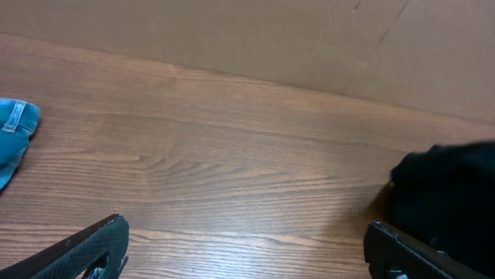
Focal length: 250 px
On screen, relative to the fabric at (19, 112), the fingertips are lower.
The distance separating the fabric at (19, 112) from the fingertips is 43.3 centimetres.
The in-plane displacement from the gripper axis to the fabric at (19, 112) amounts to 33.3 centimetres left and 5.2 centimetres down.
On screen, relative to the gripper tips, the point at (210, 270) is lower.
